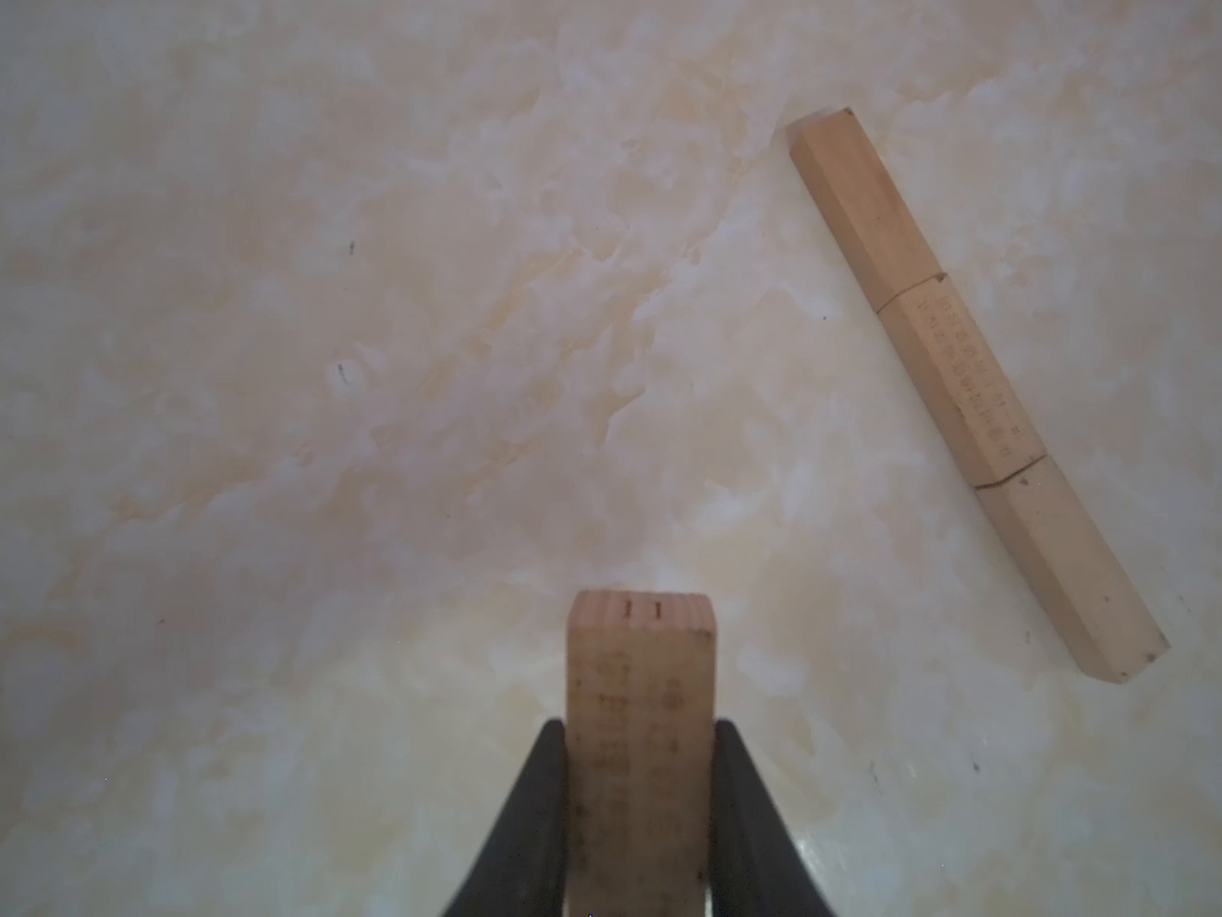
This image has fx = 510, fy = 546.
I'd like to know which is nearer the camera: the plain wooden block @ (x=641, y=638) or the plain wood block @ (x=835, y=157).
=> the plain wooden block
